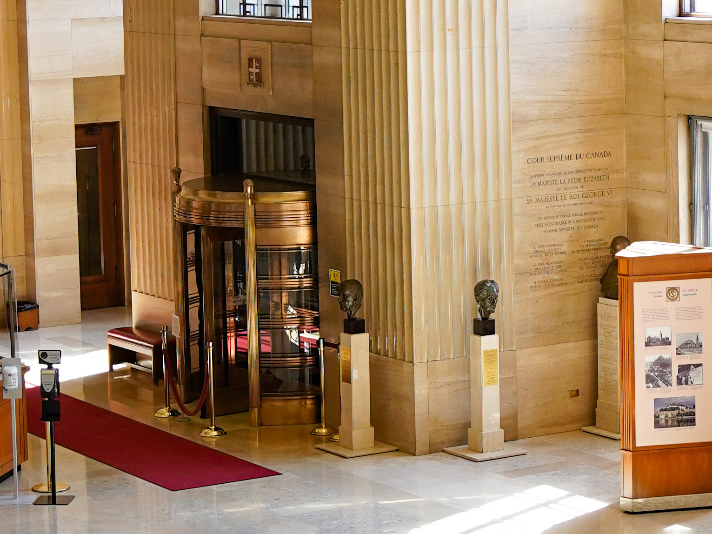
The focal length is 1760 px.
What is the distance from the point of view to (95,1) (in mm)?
20066

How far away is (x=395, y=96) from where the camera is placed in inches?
529

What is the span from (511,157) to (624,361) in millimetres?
2616

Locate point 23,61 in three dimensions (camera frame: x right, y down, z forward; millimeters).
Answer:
(-3674, -2278, 19713)

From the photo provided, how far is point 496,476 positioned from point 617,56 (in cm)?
364

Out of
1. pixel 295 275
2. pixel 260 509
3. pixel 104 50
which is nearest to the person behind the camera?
pixel 260 509

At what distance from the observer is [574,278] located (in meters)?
14.4

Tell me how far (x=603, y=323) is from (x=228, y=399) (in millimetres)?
3421

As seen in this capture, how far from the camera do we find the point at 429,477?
42.5 ft

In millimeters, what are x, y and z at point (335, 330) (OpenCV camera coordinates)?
(-168, 529, 14613)

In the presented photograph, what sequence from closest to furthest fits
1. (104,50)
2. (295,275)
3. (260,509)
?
1. (260,509)
2. (295,275)
3. (104,50)

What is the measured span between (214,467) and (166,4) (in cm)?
528

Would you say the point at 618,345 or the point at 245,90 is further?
the point at 245,90

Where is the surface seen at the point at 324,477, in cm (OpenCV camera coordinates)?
(-23, 155, 1304)

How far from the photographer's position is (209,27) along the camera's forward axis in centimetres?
1626

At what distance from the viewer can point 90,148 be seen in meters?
21.0

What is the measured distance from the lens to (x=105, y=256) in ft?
70.2

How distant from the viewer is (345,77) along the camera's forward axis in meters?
14.0

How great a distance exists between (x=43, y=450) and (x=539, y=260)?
4.23m

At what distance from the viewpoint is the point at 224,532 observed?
453 inches

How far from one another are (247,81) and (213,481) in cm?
432

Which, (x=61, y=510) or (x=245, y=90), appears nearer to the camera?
(x=61, y=510)
